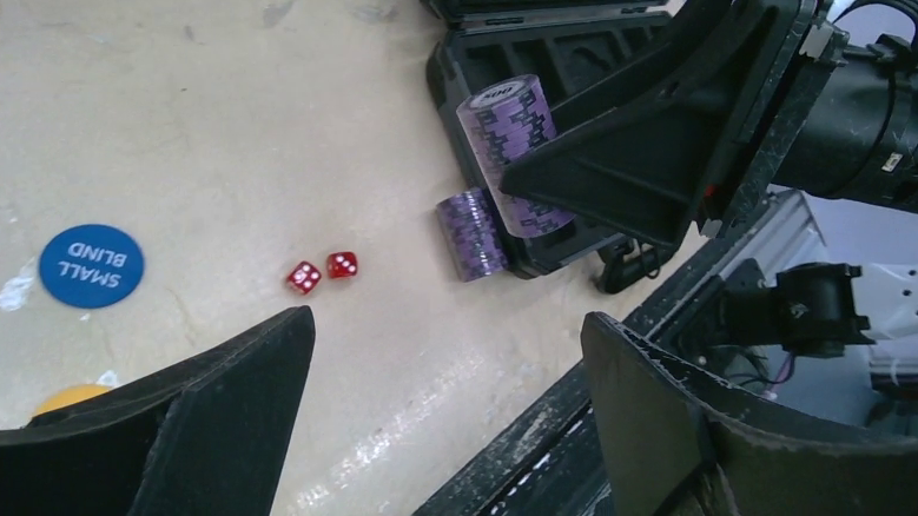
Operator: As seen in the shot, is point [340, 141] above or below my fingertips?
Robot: Above.
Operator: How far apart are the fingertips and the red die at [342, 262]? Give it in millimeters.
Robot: 221 millimeters.
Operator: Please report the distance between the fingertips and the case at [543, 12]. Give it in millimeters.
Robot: 393 millimeters.
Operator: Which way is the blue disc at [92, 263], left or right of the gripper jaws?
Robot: Left.
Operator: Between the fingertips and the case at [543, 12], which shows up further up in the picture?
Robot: The case at [543, 12].
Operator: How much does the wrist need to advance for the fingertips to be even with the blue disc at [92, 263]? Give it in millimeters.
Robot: 101 millimeters.
